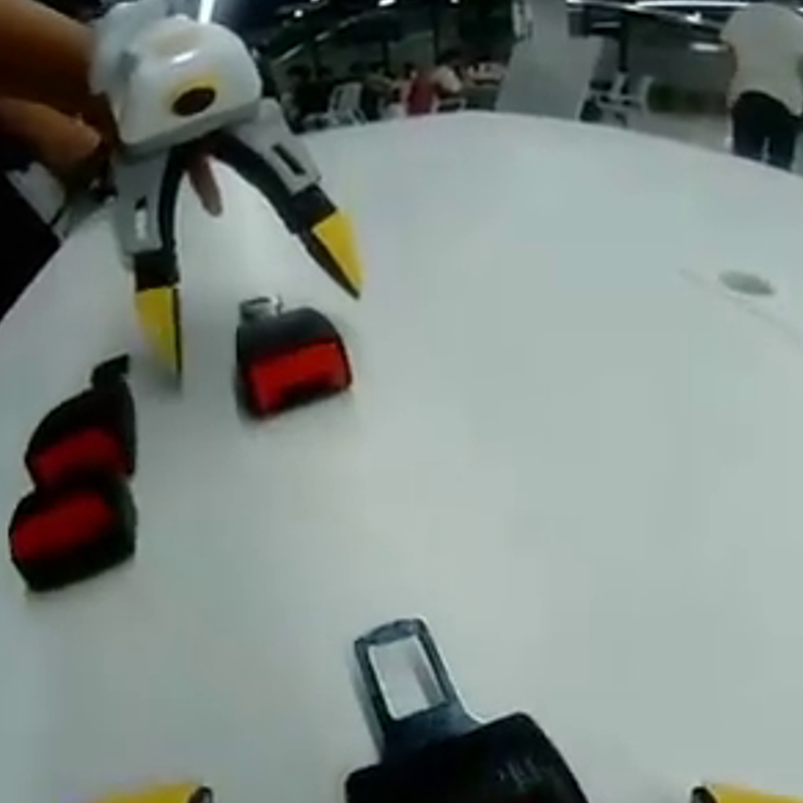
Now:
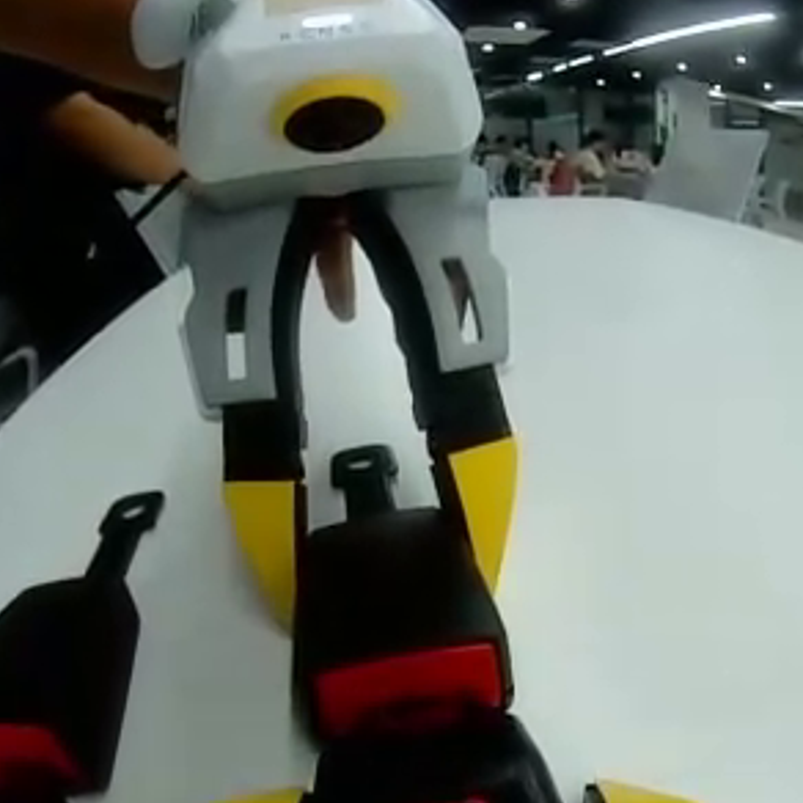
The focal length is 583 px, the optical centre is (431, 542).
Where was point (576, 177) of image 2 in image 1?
[433, 94]
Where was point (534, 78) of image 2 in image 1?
[387, 3]
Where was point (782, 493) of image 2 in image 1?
[539, 291]
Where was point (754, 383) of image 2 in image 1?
[540, 236]
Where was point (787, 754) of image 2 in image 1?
[519, 395]
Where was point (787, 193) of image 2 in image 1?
[651, 88]
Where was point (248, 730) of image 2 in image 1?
[217, 434]
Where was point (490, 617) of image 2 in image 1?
[337, 340]
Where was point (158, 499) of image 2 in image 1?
[128, 361]
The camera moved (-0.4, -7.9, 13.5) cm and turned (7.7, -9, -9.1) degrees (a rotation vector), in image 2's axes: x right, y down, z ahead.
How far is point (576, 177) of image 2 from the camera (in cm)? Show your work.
Same point in image 1: (433, 94)
Lens distortion: too large to triangulate
Estimated depth ≈ 418.5 cm
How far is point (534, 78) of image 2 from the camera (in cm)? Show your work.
Same point in image 1: (387, 3)
Lens distortion: too large to triangulate
Estimated depth ≈ 463.3 cm
